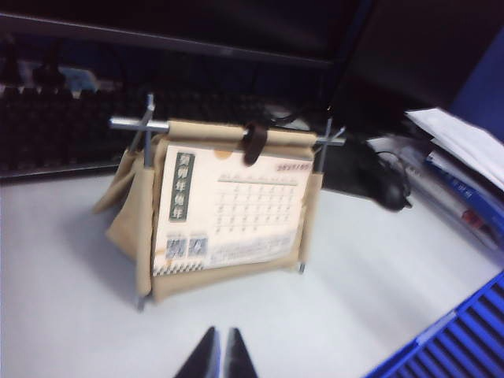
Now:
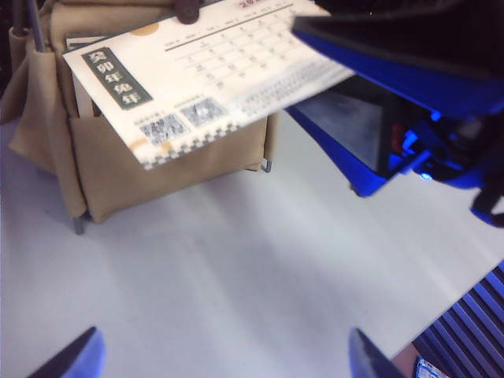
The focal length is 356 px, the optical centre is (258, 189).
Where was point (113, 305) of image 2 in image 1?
[106, 338]
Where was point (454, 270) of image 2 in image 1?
[407, 317]
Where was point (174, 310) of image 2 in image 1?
[158, 344]
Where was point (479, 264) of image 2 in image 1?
[430, 313]
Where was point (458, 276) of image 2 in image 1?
[411, 321]
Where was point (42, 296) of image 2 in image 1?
[49, 329]
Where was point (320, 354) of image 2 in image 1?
out of view
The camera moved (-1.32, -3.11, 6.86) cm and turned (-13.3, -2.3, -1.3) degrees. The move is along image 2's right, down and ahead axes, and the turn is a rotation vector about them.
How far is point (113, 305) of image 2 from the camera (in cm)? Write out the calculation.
In image 1: (106, 338)
Lens distortion: small
Corrected for the turn = (106, 338) rotated by (13.3, 2.3, 1.3) degrees = (129, 244)
Parallax in y = 244 − 305 = -61 px
Pixels from centre = 244 − 189 = 55 px
Depth = (focal length × move down − pixels from centre × move ahead) / parallax = (356 × (-3.11) − 55 × 6.86) / (-61) = (-1107.16 − 377.3) / (-61) = -1484.46 / (-61) = 24.3 cm
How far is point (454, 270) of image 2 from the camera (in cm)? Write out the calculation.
In image 1: (407, 317)
Lens distortion: small
Corrected for the turn = (407, 317) rotated by (13.3, 2.3, 1.3) degrees = (413, 234)
Parallax in x = 413 − 454 = -41 px
Pixels from centre = 413 − 258 = 155 px
Depth = (focal length × move right − pixels from centre × move ahead) / parallax = (356 × (-1.32) − 155 × 6.86) / (-41) = (-469.92 − 1063.3) / (-41) = -1533.22 / (-41) = 37.4 cm
